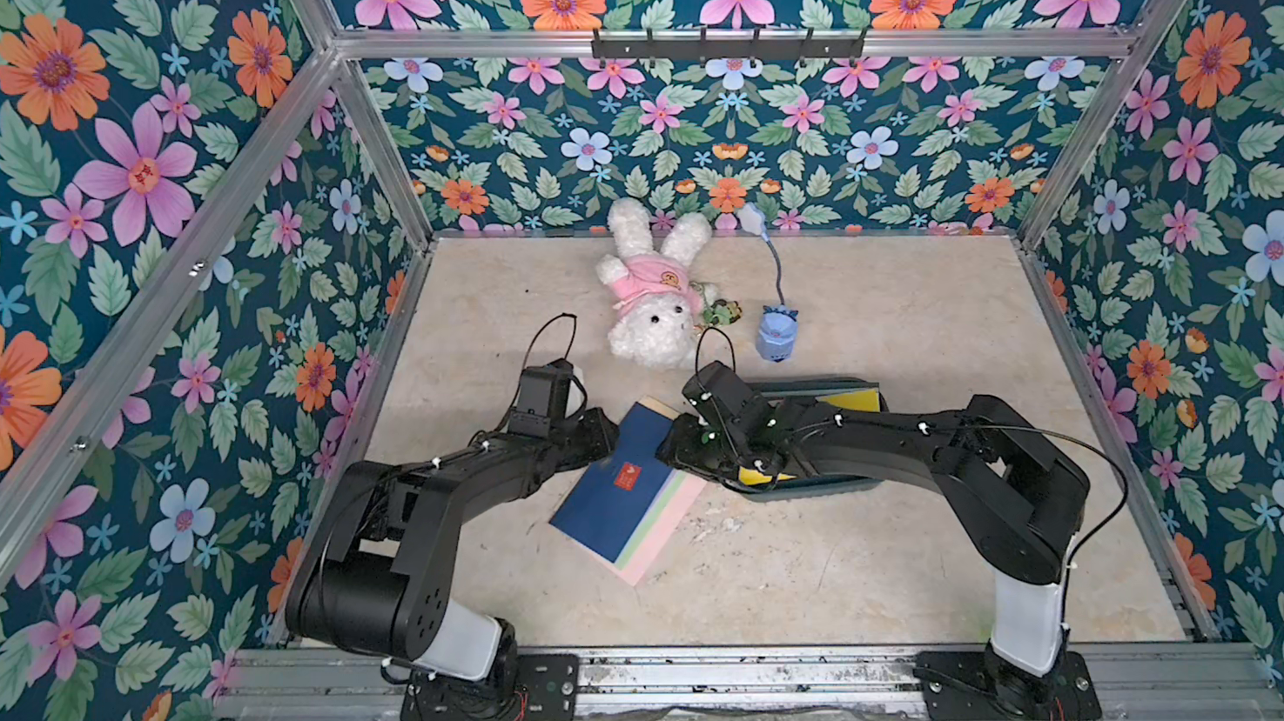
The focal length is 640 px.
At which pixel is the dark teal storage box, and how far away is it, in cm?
(809, 393), 92.3 cm
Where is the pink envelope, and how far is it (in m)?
(689, 487), 0.910 m
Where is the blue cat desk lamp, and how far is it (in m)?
(777, 329), 0.986 m
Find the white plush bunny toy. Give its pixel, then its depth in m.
(656, 303), 0.990 m
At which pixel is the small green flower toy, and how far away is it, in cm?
(726, 313), 108.5 cm
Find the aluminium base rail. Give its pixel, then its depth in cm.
(280, 717), 74.3 cm
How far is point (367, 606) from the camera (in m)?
0.439
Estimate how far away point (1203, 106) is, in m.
0.856
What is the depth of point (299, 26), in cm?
90.2
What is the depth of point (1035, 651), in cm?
61.5
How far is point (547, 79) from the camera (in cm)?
101.1
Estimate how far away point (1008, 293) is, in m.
1.141
